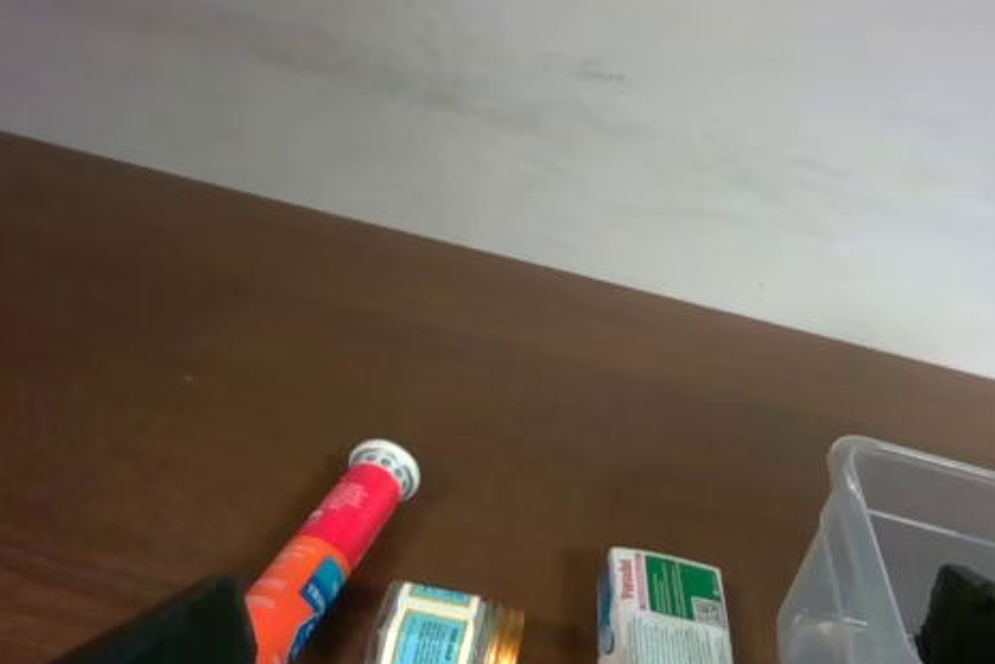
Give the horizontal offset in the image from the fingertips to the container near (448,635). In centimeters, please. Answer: left: 5.0 centimeters
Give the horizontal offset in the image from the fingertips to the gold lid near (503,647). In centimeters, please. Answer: left: 3.1 centimeters
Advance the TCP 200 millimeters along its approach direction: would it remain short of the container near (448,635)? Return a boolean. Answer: false
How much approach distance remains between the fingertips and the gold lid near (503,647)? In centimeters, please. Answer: approximately 10.3 centimeters
